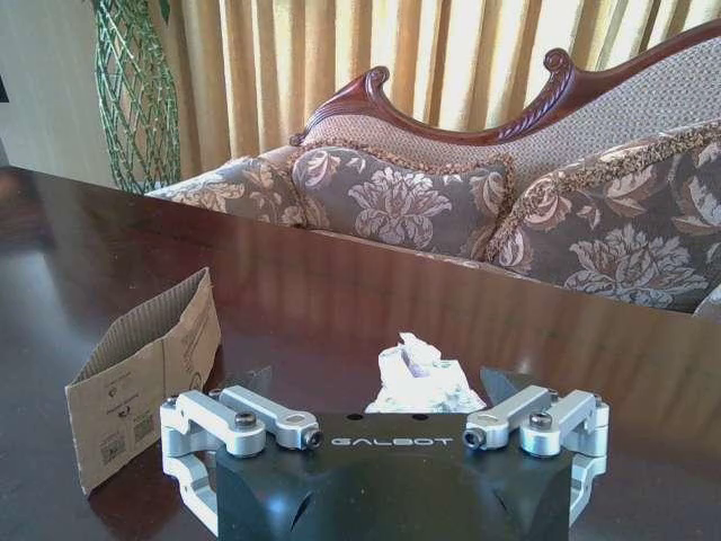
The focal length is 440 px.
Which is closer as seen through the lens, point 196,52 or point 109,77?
point 109,77

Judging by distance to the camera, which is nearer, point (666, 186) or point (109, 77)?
point (666, 186)

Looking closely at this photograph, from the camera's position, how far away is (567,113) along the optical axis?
131.2cm

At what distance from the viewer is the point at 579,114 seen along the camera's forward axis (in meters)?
1.29

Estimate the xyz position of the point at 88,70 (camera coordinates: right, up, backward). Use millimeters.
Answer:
(-1431, 1086, -2338)

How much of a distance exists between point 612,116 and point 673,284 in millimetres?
501

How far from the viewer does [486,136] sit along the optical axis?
57.04 inches

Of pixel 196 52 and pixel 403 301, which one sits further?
pixel 196 52

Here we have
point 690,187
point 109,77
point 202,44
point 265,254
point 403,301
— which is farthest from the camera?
point 202,44

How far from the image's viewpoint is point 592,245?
1116 mm

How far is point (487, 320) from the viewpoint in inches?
12.47

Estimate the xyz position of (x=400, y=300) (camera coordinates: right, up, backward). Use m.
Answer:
(0.034, -0.021, -0.336)

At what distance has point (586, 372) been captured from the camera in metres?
0.27

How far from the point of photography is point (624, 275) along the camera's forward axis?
1.10m

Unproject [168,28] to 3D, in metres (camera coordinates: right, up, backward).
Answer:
(-0.974, 1.271, -2.270)

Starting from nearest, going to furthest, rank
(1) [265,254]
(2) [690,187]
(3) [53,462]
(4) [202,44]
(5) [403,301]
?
1. (3) [53,462]
2. (5) [403,301]
3. (1) [265,254]
4. (2) [690,187]
5. (4) [202,44]

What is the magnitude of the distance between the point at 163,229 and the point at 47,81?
2403mm

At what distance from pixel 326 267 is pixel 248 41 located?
2.23 meters

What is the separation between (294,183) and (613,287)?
3.201ft

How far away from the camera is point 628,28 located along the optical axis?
157.0 centimetres

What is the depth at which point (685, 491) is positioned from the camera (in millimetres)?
201

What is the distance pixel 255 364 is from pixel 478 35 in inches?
74.15

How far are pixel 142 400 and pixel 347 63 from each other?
2.12 m
